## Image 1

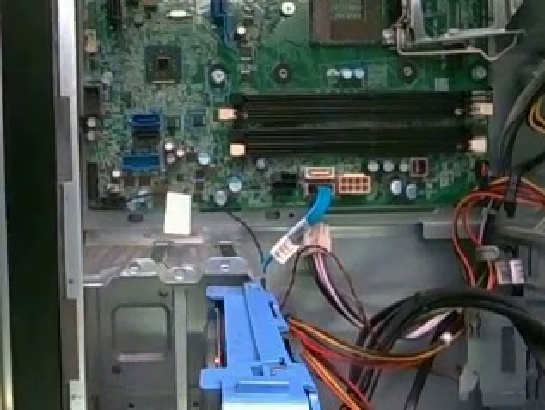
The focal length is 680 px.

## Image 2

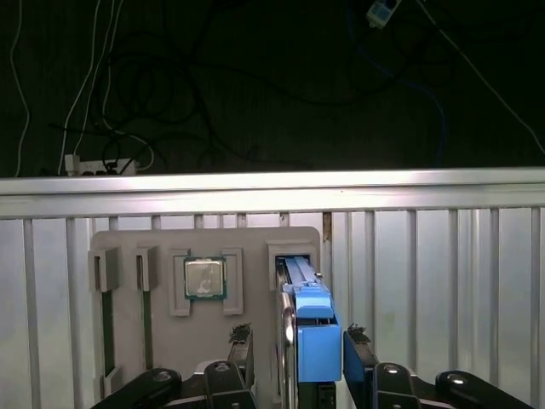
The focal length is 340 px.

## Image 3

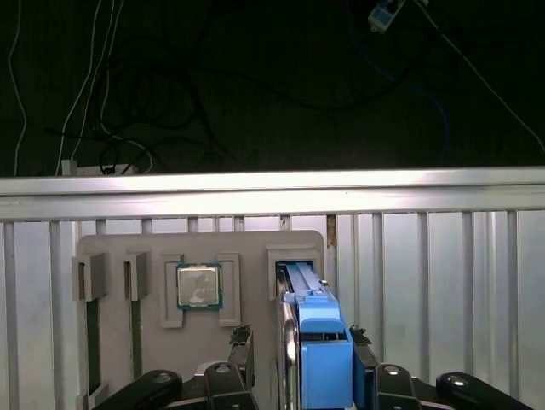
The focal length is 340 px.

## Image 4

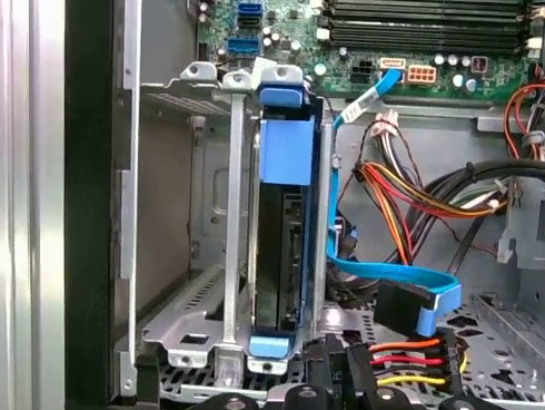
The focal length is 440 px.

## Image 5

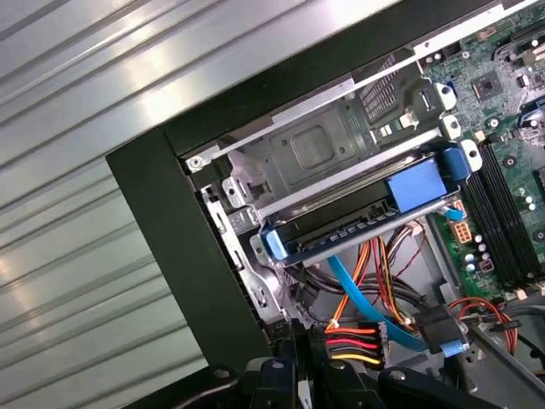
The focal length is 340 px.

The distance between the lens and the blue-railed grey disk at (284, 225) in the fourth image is 19 cm.
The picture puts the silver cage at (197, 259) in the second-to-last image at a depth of 35 cm.
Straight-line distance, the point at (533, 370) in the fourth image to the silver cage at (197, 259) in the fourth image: 24 cm.
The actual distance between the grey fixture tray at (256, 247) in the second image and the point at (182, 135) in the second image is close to 93 cm.
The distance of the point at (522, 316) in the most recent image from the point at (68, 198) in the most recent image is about 49 cm.
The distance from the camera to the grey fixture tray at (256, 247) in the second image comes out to 31 cm.
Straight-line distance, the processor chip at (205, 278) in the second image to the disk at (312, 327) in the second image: 16 cm.
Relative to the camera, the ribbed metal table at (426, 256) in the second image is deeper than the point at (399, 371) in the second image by 21 cm.
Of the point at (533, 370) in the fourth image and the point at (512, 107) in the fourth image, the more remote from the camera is the point at (512, 107) in the fourth image.
